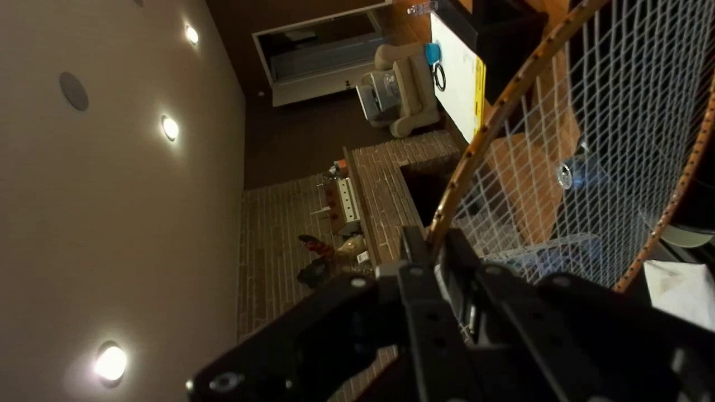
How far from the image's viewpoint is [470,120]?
256.7cm

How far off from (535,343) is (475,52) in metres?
2.483

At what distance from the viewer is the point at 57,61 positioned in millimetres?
2006

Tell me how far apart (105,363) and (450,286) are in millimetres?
2118

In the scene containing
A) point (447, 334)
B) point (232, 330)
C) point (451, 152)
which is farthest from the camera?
point (451, 152)

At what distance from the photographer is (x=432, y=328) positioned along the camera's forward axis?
3.68 inches

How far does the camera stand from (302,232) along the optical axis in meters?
4.000

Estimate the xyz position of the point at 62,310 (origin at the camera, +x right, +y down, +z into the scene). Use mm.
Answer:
(-1197, 428, 1647)

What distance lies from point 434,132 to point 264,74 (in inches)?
103.04

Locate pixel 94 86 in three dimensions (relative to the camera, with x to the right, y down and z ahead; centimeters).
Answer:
(-147.5, -65.3, 226.8)

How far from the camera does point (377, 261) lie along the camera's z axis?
3.490m

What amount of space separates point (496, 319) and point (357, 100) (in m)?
5.280

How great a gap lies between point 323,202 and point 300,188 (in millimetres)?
333

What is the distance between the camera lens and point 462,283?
14.1 cm

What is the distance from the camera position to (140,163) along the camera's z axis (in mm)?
2562

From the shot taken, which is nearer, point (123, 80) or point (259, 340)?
point (259, 340)

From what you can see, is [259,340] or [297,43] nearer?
[259,340]

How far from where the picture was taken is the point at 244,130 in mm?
5249

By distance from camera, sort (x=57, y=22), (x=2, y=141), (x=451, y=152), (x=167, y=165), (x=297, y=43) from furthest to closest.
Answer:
(x=297, y=43) → (x=451, y=152) → (x=167, y=165) → (x=57, y=22) → (x=2, y=141)

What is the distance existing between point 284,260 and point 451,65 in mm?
2258

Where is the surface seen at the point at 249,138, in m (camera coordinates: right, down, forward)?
(-1.368, -0.804, 5.042)

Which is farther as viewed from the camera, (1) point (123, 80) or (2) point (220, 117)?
(2) point (220, 117)

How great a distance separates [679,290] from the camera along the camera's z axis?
0.648m
